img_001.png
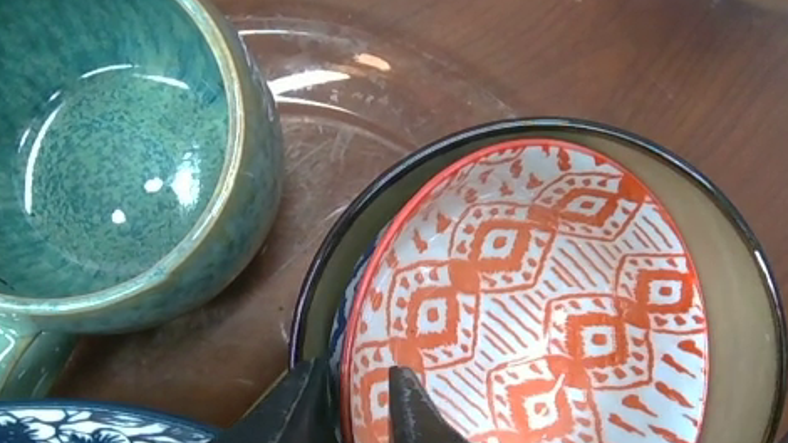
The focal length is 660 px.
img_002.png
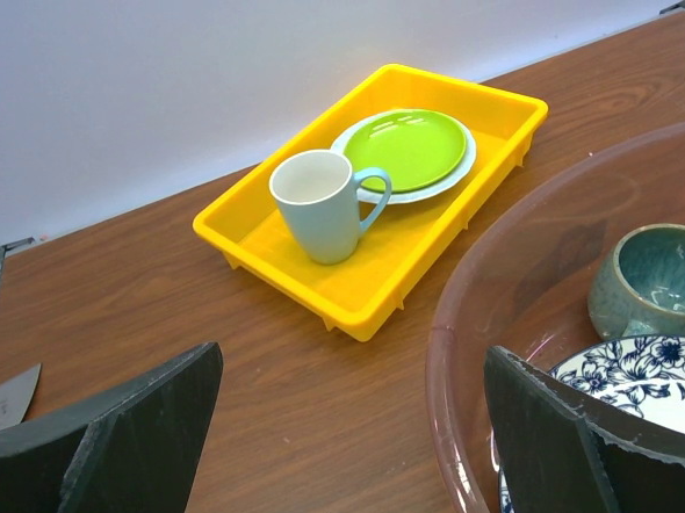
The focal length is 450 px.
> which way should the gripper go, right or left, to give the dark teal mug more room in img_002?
Left.
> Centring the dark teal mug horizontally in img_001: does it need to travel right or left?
Right.
